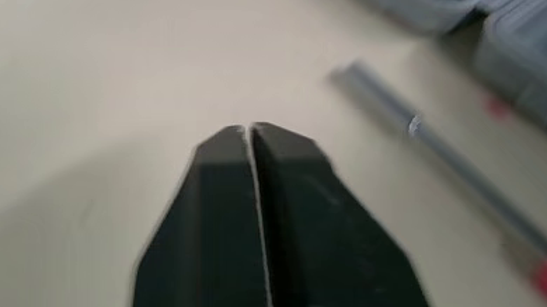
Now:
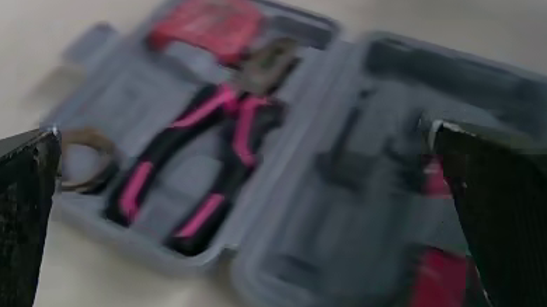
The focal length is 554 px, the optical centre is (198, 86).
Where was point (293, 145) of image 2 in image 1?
out of view
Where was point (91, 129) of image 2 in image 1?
out of view
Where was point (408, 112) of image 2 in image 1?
out of view
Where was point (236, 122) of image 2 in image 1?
out of view
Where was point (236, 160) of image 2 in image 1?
out of view
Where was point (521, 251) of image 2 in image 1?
on the gripper
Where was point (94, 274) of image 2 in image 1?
out of view
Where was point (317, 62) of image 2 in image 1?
out of view
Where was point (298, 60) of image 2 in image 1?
out of view
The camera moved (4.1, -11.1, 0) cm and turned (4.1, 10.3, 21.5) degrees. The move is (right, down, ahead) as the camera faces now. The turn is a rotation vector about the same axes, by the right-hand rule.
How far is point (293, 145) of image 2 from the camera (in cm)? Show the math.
In image 1: out of view, so can't triangulate
Depth by eye ≈ 26.8 cm
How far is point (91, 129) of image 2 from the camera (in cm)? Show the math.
In image 1: out of view, so can't triangulate
Depth by eye ≈ 28.5 cm
